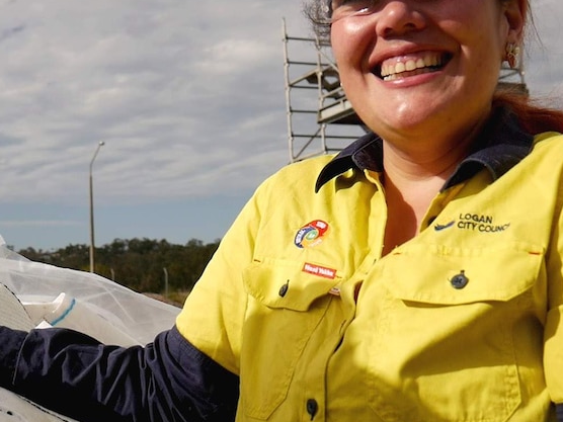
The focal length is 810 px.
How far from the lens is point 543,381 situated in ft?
4.14

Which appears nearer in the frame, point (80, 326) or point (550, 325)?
point (550, 325)

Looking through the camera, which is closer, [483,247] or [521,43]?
[483,247]

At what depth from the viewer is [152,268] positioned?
16.0m

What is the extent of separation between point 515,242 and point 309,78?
13189 millimetres

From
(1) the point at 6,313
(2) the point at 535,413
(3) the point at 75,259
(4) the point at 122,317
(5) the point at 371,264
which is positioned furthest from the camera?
(3) the point at 75,259

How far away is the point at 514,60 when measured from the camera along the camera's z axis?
1740 mm

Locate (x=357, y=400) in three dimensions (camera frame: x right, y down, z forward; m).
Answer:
(0.12, 0.31, 1.31)

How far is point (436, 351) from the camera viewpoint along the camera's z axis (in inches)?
50.5

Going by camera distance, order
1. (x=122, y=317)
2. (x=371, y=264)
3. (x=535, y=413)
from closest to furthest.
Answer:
(x=535, y=413)
(x=371, y=264)
(x=122, y=317)

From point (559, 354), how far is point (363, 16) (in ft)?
2.49

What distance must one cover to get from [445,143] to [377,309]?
0.41m

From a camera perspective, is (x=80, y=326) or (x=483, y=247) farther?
(x=80, y=326)

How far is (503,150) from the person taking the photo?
144cm

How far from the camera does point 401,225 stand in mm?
1609

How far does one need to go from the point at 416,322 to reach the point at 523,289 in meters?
0.18

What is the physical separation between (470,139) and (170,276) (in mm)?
14733

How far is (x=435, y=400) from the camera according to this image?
127cm

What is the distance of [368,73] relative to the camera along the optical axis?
1604 millimetres

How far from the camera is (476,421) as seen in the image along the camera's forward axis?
1.24 metres

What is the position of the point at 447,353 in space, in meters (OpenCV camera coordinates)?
(0.26, 0.23, 1.28)

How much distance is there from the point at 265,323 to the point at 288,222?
0.75 feet

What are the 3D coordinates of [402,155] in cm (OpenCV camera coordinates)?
(25, -11, 166)
